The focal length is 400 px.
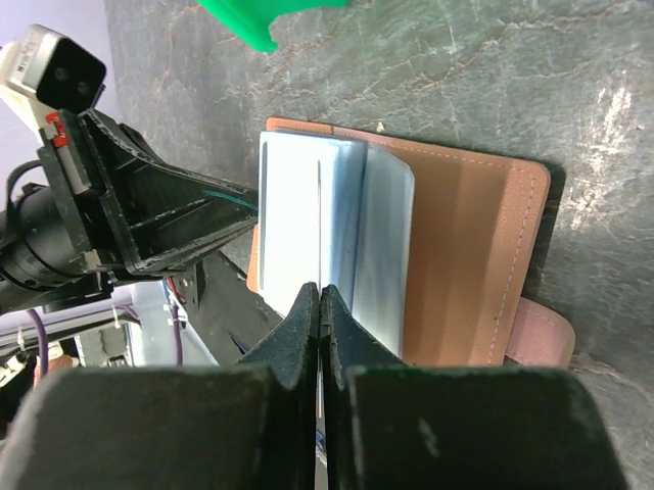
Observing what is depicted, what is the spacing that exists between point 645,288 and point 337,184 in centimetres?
10.8

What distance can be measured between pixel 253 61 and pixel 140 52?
26.5 centimetres

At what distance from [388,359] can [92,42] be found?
0.686 metres

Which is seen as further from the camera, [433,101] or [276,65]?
[276,65]

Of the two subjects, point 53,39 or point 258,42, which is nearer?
point 258,42

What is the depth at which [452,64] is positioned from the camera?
0.429 ft

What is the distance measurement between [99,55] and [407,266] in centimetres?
64.1

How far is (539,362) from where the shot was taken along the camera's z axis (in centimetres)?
12.5

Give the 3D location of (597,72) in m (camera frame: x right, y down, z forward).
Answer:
(0.068, -0.043, 0.099)

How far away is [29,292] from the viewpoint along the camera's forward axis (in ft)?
0.823

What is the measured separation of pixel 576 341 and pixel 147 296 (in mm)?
620

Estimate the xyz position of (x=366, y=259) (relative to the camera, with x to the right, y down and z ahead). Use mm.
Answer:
(17, 6, 170)

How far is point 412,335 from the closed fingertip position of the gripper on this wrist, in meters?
0.044

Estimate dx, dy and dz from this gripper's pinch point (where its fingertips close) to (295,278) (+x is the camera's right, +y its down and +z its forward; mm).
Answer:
(-13, -1, 55)

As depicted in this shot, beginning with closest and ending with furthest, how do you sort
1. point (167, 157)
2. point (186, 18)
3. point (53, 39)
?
point (53, 39), point (186, 18), point (167, 157)

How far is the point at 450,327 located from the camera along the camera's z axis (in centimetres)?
14.7

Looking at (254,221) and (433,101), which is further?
(254,221)

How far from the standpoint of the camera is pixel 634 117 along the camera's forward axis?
0.094 m

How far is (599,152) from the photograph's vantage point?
10.2 cm

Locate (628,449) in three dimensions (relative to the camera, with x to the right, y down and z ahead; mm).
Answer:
(83, 56, 109)

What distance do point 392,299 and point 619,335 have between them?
73 millimetres

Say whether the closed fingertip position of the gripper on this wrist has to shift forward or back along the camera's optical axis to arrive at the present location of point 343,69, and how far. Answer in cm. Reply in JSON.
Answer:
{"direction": "forward", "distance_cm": 2.4}

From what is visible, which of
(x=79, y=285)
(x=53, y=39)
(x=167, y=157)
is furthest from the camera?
(x=167, y=157)

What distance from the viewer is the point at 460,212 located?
0.443ft

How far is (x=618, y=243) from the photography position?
0.333 ft

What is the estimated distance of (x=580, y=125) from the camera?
0.104 m

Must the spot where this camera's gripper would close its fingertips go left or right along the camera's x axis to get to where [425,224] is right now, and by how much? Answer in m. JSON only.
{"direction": "right", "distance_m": 0.039}
